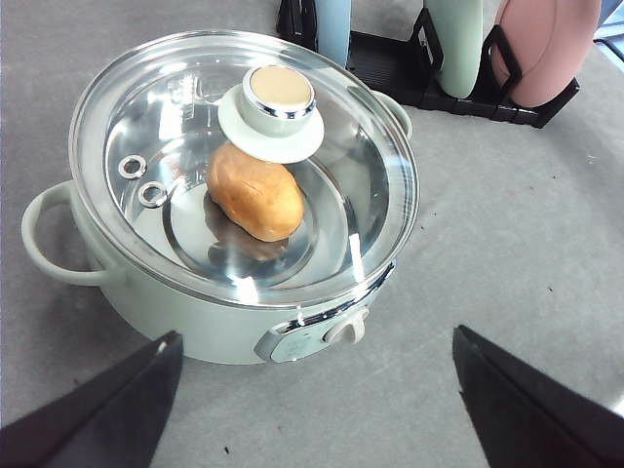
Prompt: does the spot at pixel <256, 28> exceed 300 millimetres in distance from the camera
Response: Yes

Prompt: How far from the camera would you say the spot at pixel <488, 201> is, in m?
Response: I'd say 0.565 metres.

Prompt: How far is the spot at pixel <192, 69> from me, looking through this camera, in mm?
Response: 357 millimetres, roughly.

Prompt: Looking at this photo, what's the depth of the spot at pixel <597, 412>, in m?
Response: I'd say 0.081 metres.

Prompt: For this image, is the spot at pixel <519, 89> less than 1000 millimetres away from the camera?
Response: Yes

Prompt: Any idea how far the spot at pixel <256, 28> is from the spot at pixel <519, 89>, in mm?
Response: Looks like 369 millimetres.

